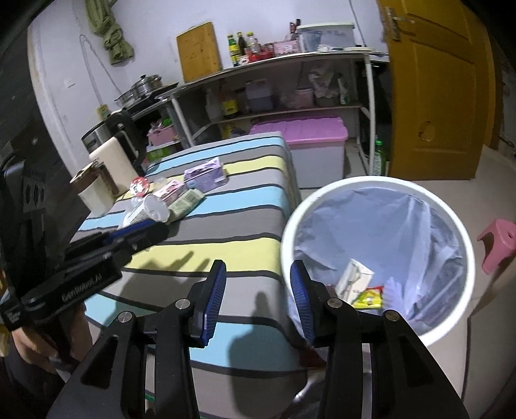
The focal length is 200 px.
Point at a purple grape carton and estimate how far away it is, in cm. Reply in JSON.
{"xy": [206, 176], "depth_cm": 32.8}
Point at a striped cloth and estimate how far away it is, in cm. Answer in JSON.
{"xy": [248, 373], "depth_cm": 12.7}
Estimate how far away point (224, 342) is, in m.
0.153
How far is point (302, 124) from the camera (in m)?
0.990
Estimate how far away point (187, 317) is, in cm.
7.2
